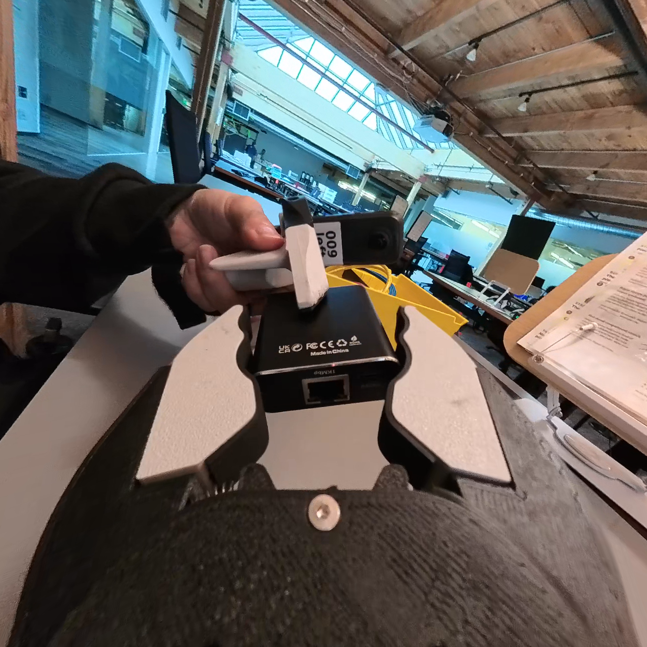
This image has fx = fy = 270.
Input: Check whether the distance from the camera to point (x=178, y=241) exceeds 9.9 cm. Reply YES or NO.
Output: YES.
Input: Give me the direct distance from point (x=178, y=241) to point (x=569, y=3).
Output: Approximately 471.4 cm.
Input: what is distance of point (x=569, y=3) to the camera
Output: Approximately 268.5 cm.
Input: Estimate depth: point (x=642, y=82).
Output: Approximately 313.4 cm.
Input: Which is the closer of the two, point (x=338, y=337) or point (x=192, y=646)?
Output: Point (x=192, y=646).
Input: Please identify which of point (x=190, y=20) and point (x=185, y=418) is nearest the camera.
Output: Point (x=185, y=418).
